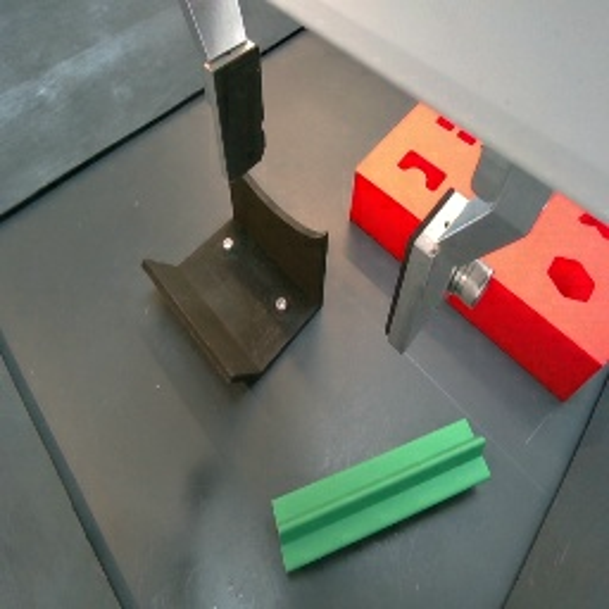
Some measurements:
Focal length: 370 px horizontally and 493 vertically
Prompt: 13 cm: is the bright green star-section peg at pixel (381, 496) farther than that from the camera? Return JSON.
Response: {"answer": true}

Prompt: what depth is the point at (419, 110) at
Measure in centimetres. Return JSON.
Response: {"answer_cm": 39.2}

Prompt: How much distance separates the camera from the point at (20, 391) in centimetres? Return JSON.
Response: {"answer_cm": 30.5}

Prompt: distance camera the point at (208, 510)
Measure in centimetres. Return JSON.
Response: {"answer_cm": 26.6}

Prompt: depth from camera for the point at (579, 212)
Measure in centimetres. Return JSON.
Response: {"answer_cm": 32.9}

